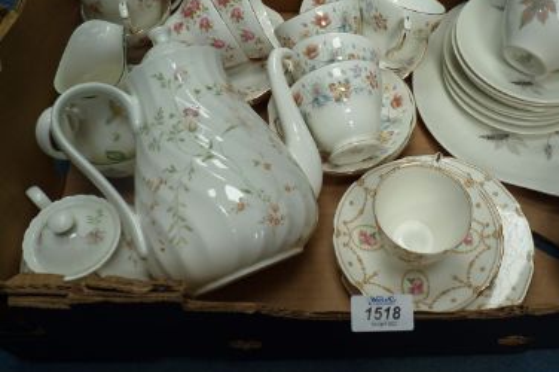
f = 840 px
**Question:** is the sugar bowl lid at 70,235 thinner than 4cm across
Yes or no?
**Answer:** no

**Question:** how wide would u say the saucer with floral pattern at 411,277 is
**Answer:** approx. 14.6cm

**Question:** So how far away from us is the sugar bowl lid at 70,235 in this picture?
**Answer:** approx. 68.3cm

